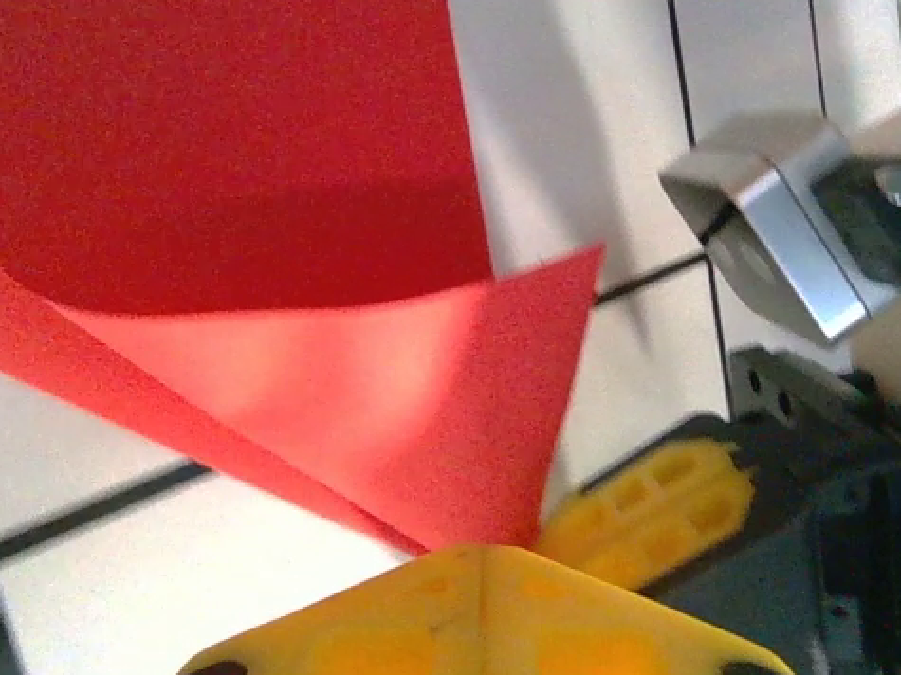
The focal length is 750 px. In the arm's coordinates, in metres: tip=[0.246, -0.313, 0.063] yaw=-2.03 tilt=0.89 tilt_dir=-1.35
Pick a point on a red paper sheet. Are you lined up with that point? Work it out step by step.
Red paper sheet: pixel (177, 59)
Going straight down, the gripper lands at: (267, 514)
Error right in the picture ≈ -0.018 m
Error up in the picture ≈ 0.076 m
Picture right, in the arm's axes = (cos(yaw), sin(yaw)) = (cos(-2.03), sin(-2.03)) = (-0.443, -0.896)
Picture up, in the arm's axes = (-sin(yaw), cos(yaw)) = (0.896, -0.443)
Move = error right × picture right + error up × picture up = -0.018 × (-0.443, -0.896) + 0.076 × (0.896, -0.443) = (0.076, -0.018) m
Goal = tip + move = (0.246, -0.313) + (0.076, -0.018) = (0.322, -0.331) m
Length of the move = √(0.076² + (-0.018)²) = 0.078 m
Lined up (within 0.02 m)? 0.078 ≥ 0.02, so no
